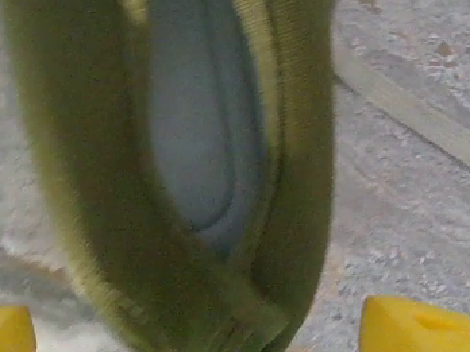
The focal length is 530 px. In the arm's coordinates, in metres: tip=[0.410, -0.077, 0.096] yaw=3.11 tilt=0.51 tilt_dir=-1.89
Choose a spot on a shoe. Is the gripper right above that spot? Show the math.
Shoe: pixel (200, 176)
Spot straight below the gripper: (171, 285)
Offset right in the image ≈ 0.011 m
Offset up in the image ≈ 0.024 m
Image right, in the arm's axes = (cos(yaw), sin(yaw)) = (cos(3.11), sin(3.11)) = (-1.000, 0.032)
Image up, in the arm's axes = (-sin(yaw), cos(yaw)) = (-0.032, -1.000)
Move = offset right * image right + offset up * image up = 0.011 * (-1.000, 0.032) + 0.024 * (-0.032, -1.000) = (-0.012, -0.024) m
Target = tip + move = (0.410, -0.077) + (-0.012, -0.024) = (0.398, -0.101) m
Length of the move = sqrt((-0.012)^2 + (-0.024)^2) = 0.027 m
Lined up (within 0.02 m)? 0.027 >= 0.02, so no
